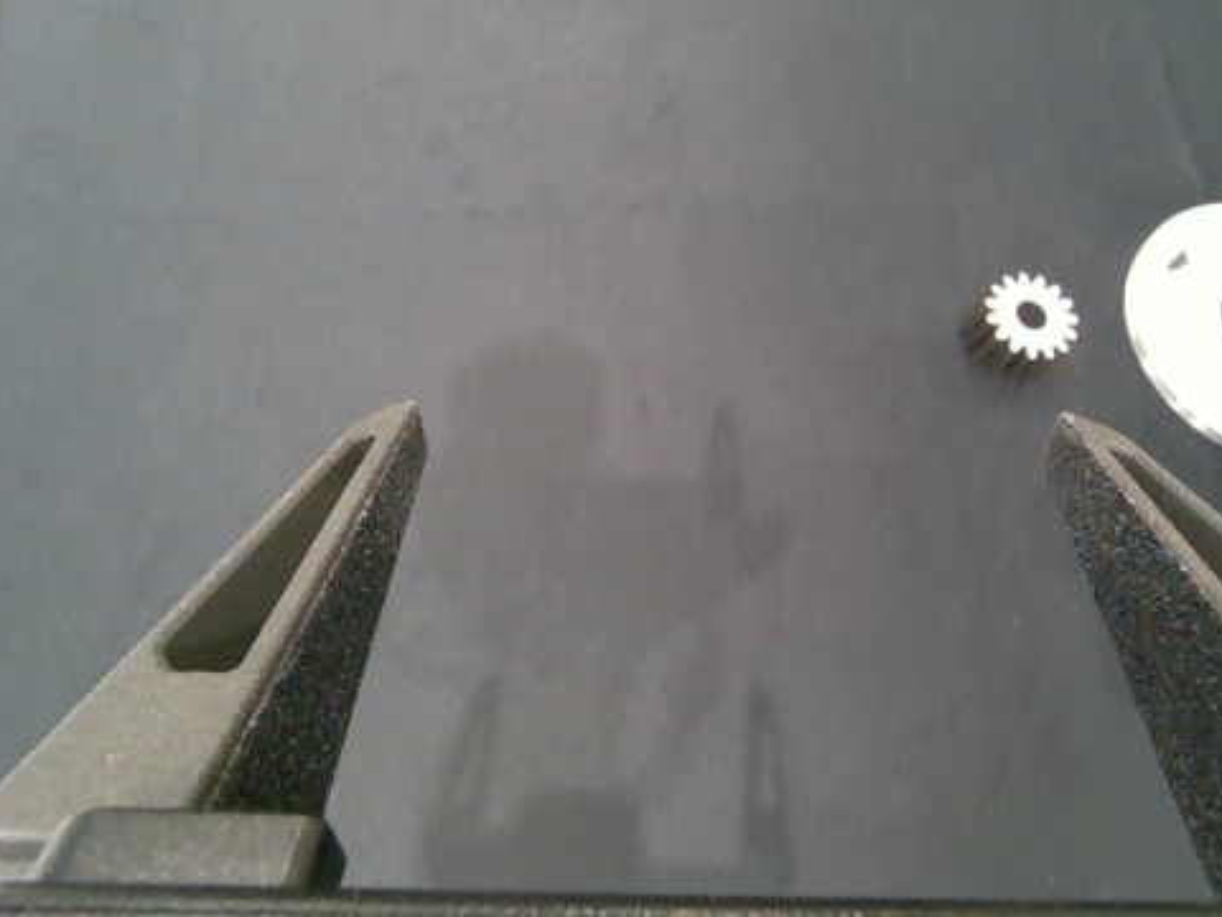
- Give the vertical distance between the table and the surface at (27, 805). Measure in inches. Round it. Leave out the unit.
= 10
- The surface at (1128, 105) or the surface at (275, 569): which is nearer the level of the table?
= surface at (1128, 105)
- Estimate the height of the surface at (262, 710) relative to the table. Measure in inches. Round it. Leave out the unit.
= 10
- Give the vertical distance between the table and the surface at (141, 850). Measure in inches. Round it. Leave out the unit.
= 10
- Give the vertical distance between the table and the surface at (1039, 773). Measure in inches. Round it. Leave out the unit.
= 0
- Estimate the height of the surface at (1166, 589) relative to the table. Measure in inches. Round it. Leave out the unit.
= 9
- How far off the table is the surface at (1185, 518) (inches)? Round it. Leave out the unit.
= 9
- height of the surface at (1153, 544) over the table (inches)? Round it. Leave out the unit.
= 9
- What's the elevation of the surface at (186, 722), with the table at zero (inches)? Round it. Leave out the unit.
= 10
